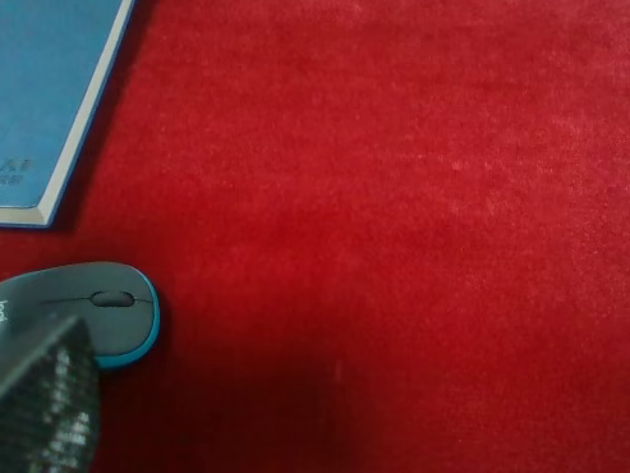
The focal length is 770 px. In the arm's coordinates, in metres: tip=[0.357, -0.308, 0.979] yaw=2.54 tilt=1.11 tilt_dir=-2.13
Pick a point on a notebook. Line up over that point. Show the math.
Notebook: pixel (26, 104)
Going straight down, the gripper lands: below the picture
Error right in the picture ~ -0.223 m
Error up in the picture ~ 0.281 m
Picture right, in the arm's axes = (cos(yaw), sin(yaw)) = (cos(2.54), sin(2.54)) = (-0.824, 0.566)
Picture up, in the arm's axes = (-sin(yaw), cos(yaw)) = (-0.566, -0.824)
Move = error right * picture right + error up * picture up = -0.223 * (-0.824, 0.566) + 0.281 * (-0.566, -0.824) = (0.025, -0.358) m
New position = tip + move = (0.357, -0.308) + (0.025, -0.358) = (0.382, -0.666) m
Distance to move = sqrt(0.025**2 + (-0.358)**2) = 0.359 m
Already lined up (within 0.02 m)? 0.359 >= 0.02, so no
